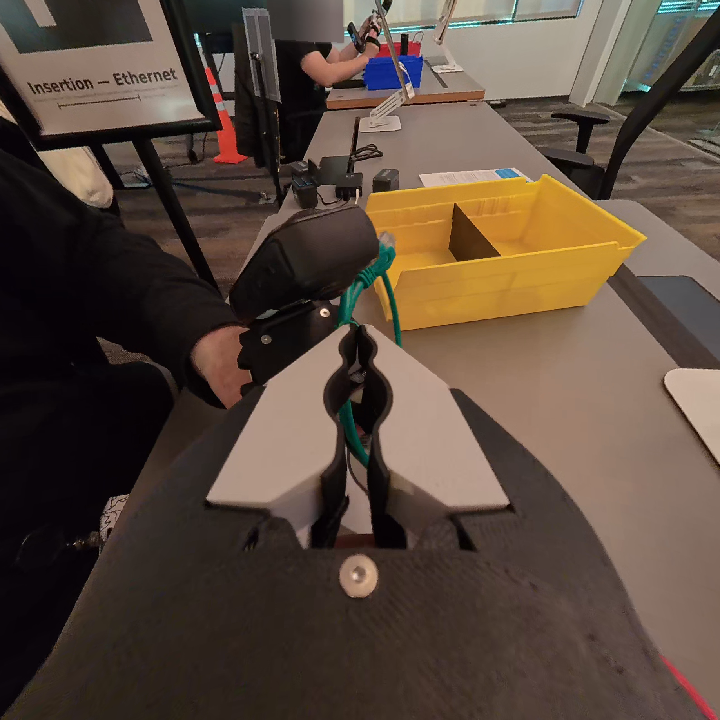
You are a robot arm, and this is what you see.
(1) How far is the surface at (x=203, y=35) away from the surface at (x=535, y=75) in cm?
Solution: 381.8
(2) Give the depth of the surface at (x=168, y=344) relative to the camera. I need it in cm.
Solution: 28.0
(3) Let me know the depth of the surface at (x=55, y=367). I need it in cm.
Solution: 30.4
